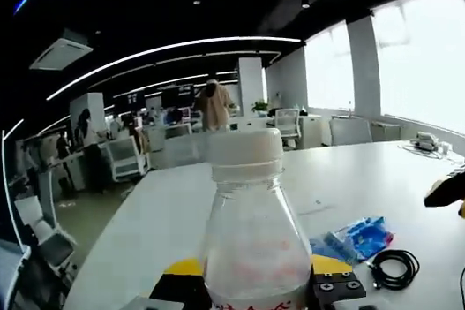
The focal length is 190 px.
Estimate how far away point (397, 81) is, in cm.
180.9
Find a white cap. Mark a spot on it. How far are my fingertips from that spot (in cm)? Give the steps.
Where the fingertips would meet: pixel (255, 247), depth ≈ 12.4 cm
White cap: pixel (240, 155), depth ≈ 6.8 cm
Forward = object depth - fingertip depth = 6.8 - 12.4 = -5.6 cm
Right of the fingertips ≈ -0.4 cm
Down from the fingertips ≈ -5.8 cm
Total distance = √(forward² + right² + down²) = √((-5.6)² + (-0.4)² + (-5.8)²) = 8.1 cm
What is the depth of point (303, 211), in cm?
50.6
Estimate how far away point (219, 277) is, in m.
0.071
